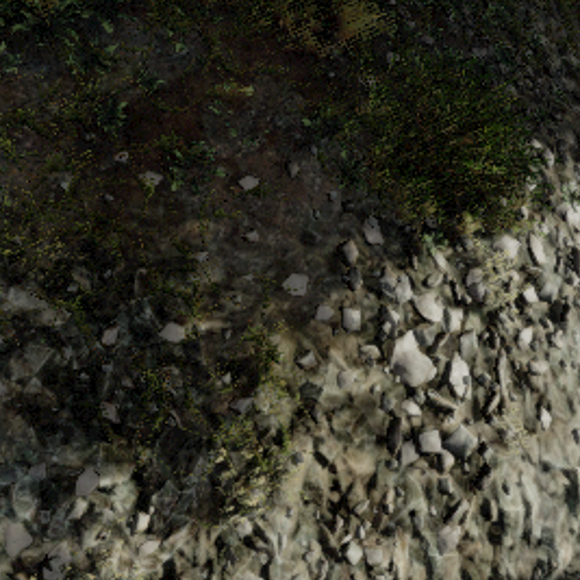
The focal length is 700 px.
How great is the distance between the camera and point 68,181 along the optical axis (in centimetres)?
391

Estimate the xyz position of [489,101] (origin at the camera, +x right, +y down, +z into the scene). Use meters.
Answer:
(1.53, -1.44, 5.01)

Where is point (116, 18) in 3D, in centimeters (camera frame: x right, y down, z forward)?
(-109, -170, 419)

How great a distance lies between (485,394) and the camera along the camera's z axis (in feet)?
15.4

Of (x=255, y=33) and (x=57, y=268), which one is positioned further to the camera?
(x=255, y=33)

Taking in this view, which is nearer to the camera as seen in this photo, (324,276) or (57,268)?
(57,268)

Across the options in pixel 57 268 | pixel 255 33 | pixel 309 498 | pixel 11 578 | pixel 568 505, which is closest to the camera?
pixel 11 578

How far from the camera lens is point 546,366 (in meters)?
4.98

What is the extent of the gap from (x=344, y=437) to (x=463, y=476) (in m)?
0.86

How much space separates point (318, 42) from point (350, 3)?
0.50 metres

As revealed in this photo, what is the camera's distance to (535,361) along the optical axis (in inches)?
193

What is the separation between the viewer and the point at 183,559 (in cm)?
380

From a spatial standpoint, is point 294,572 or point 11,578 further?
point 294,572

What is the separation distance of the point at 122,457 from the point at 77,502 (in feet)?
0.88

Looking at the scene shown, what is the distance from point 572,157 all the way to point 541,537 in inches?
117

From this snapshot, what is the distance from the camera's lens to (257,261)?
13.7 feet

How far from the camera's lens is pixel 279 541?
3.97m

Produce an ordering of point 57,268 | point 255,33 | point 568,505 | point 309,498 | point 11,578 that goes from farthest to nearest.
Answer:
point 568,505 > point 255,33 > point 309,498 > point 57,268 > point 11,578

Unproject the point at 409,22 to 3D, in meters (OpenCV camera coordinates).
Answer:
(0.94, -2.11, 5.13)

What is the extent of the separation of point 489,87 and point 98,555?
420 centimetres

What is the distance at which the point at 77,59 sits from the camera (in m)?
3.97

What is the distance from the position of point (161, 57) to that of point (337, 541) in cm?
295

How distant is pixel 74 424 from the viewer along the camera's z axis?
12.2 feet
